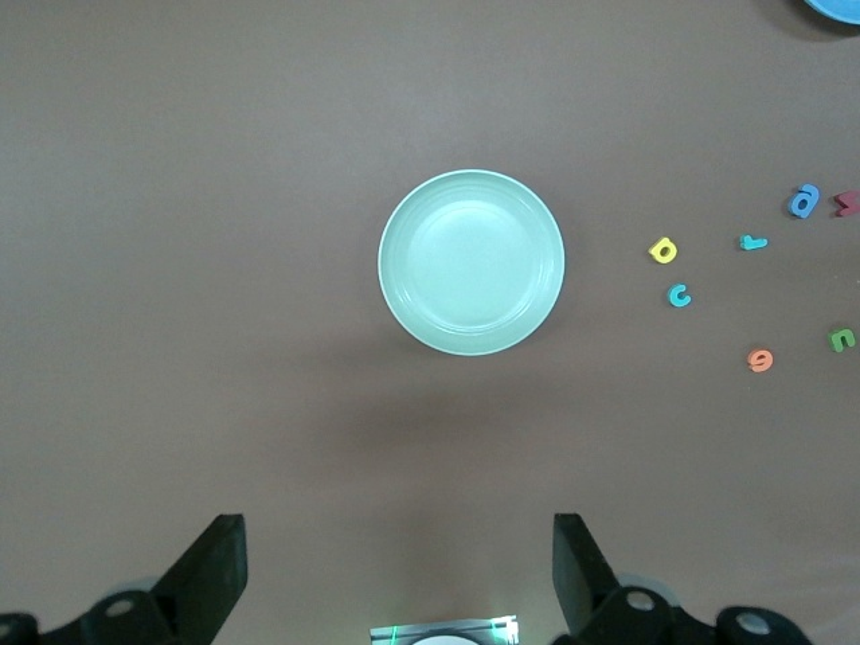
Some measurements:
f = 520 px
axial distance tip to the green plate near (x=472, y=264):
416mm
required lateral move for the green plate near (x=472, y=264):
Right
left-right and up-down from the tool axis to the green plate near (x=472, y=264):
51mm right and 96mm up
